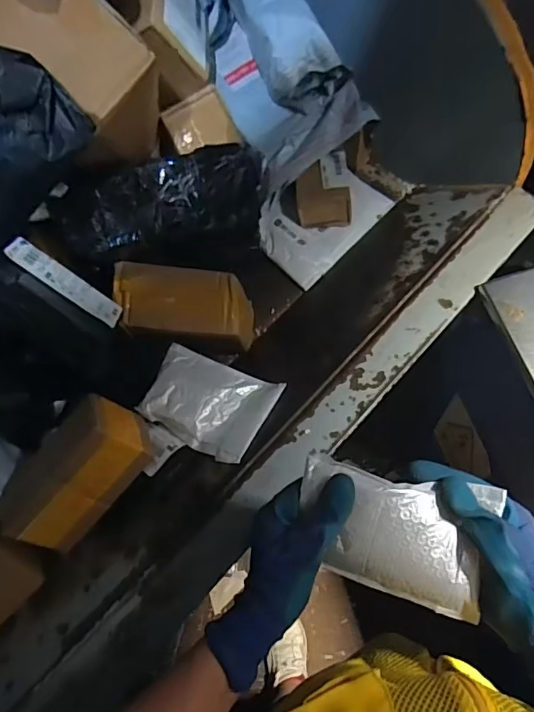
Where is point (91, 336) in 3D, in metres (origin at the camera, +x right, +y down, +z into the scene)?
(-0.192, -0.016, 0.590)

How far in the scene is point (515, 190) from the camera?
71.7cm

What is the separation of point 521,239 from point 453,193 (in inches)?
6.05

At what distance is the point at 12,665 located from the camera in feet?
1.67

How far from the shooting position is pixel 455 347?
0.76 meters

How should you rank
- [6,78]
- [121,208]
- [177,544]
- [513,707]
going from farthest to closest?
[121,208] → [177,544] → [6,78] → [513,707]

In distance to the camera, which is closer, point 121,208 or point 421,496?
point 421,496

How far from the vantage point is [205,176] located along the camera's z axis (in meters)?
0.67

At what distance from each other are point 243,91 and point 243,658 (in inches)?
28.54

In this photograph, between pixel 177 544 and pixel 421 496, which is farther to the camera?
pixel 177 544

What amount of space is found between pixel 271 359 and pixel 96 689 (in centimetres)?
46.7

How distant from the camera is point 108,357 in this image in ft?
2.04

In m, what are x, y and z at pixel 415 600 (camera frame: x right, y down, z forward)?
(0.124, 0.204, 0.377)

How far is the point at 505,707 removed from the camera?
0.32 m

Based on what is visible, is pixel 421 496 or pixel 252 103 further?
pixel 252 103

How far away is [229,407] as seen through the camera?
0.65m

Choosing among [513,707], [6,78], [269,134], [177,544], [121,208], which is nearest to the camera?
[513,707]

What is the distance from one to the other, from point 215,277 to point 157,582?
1.255ft

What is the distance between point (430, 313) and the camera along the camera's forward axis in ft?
2.09

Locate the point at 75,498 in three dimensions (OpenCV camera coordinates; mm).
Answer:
(-219, 169, 587)

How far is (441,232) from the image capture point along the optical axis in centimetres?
72.4

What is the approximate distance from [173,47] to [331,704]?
751mm

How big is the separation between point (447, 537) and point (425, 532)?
2.0cm
